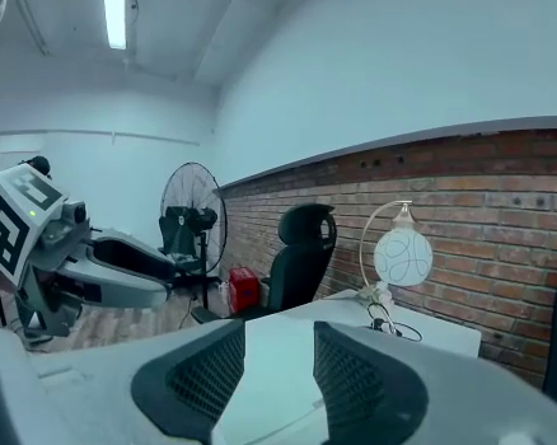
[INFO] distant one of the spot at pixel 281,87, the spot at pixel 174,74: the spot at pixel 174,74
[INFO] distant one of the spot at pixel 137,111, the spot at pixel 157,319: the spot at pixel 137,111
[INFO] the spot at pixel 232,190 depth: 2.5 m
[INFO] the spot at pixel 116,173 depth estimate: 2.2 m
